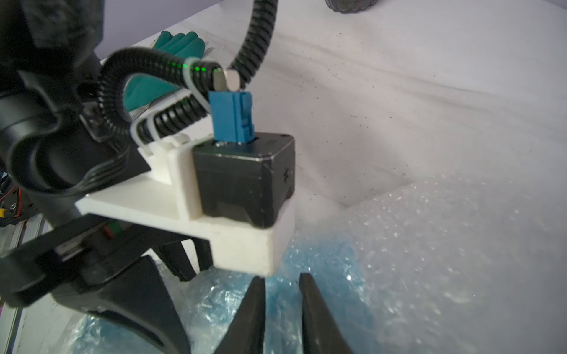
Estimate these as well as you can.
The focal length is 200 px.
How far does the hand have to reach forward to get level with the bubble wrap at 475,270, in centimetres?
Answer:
4.4 cm.
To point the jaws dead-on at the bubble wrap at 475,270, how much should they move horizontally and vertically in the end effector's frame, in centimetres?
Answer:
15.0 cm right and 4.3 cm down.
